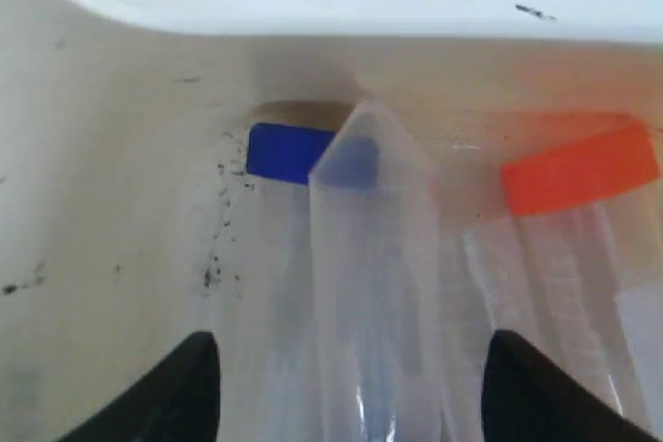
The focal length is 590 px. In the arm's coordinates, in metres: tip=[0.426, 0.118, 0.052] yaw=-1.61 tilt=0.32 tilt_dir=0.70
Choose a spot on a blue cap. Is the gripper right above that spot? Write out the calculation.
Blue cap: at (283, 152)
Where the gripper would land: (387, 310)
Offset right in the picture ≈ -0.028 m
Offset up in the picture ≈ 0.043 m
Picture right, in the arm's axes = (cos(yaw), sin(yaw)) = (cos(-1.61), sin(-1.61)) = (-0.039, -0.999)
Picture up, in the arm's axes = (-sin(yaw), cos(yaw)) = (0.999, -0.039)
Move = offset right · picture right + offset up · picture up = -0.028 · (-0.039, -0.999) + 0.043 · (0.999, -0.039) = (0.044, 0.026) m
Goal = tip + move = (0.426, 0.118) + (0.044, 0.026) = (0.470, 0.144) m
Distance to move = √(0.044² + 0.026²) = 0.051 m
Lined up (within 0.02 m)? 0.051 ≥ 0.02, so no
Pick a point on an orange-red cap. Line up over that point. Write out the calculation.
Orange-red cap: at (567, 182)
Where the gripper would land: (387, 310)
Offset right in the picture ≈ 0.045 m
Offset up in the picture ≈ 0.038 m
Picture right, in the arm's axes = (cos(yaw), sin(yaw)) = (cos(-1.61), sin(-1.61)) = (-0.039, -0.999)
Picture up, in the arm's axes = (-sin(yaw), cos(yaw)) = (0.999, -0.039)
Move = offset right · picture right + offset up · picture up = 0.045 · (-0.039, -0.999) + 0.038 · (0.999, -0.039) = (0.036, -0.046) m
Goal = tip + move = (0.426, 0.118) + (0.036, -0.046) = (0.462, 0.072) m
Distance to move = √(0.036² + (-0.046)²) = 0.058 m
Lined up before the move (within 0.02 m)? 0.058 ≥ 0.02, so no
